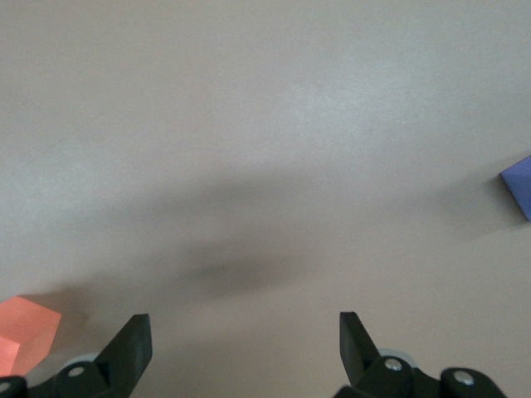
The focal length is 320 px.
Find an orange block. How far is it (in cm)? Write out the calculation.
Pixel: (28, 325)
Edges: (30, 301), (30, 369)
Size in the image = 369 − 301 = 68 px
Physical size ≈ 7.4 cm
Depth = focal length × physical size ÷ size in the image = 320 × 7.4 ÷ 68 = 34.8 cm
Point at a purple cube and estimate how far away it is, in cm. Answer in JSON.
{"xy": [517, 176], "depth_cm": 30.7}
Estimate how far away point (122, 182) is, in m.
0.35
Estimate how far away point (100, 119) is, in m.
0.34
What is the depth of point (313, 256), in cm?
35.3
